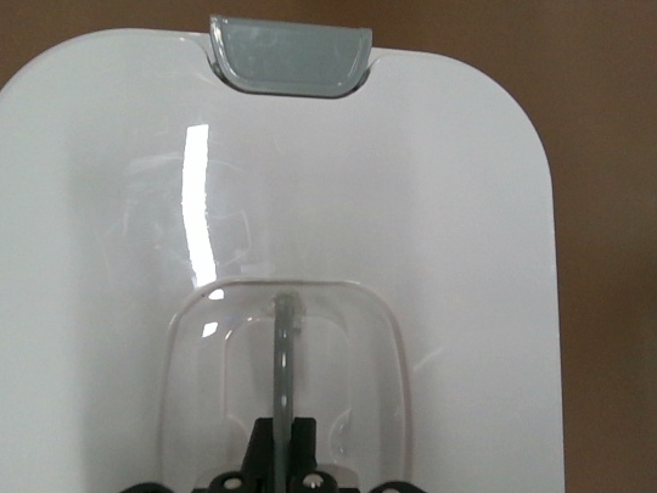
| estimated depth of pixel (355,218) | 0.20 m |
| sensor-to-pixel (258,235) distance | 0.19 m |
| Euclidean pixel (258,235)–pixel (651,57) | 0.49 m |
| pixel (651,57) z-depth | 0.48 m |
| pixel (269,349) to pixel (150,281) straight line | 0.05 m |
| depth reading for pixel (150,281) | 0.18 m |
| pixel (269,349) distance from lens | 0.18 m |
